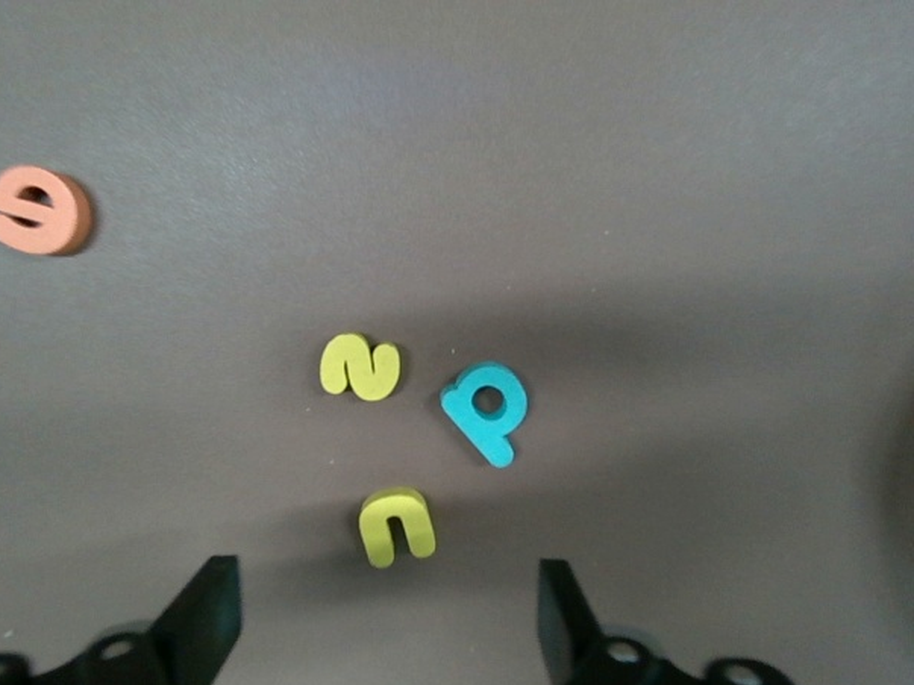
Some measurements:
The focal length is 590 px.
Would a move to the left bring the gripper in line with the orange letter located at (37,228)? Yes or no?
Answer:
Yes.
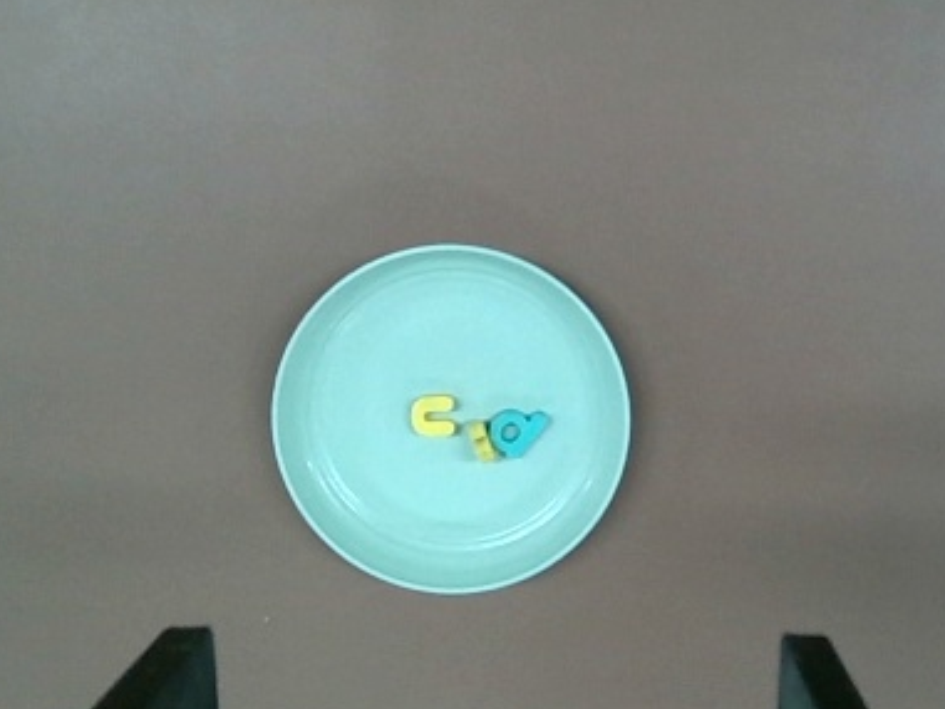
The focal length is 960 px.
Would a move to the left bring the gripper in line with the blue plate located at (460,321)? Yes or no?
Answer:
Yes.
